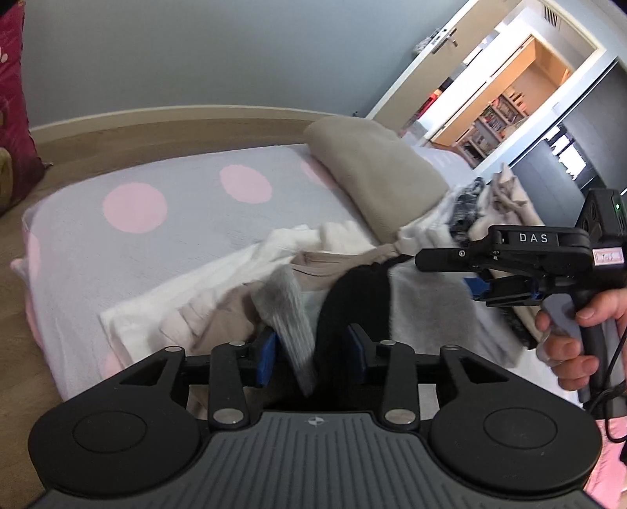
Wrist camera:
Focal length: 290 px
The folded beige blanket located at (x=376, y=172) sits 45.3 centimeters from the camera.
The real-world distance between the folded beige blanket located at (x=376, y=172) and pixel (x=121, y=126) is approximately 106.8 centimeters.
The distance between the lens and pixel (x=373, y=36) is 120.0 centimeters.
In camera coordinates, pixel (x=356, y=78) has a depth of 147.7 centimeters.
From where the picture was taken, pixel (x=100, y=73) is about 64.0 centimeters away.
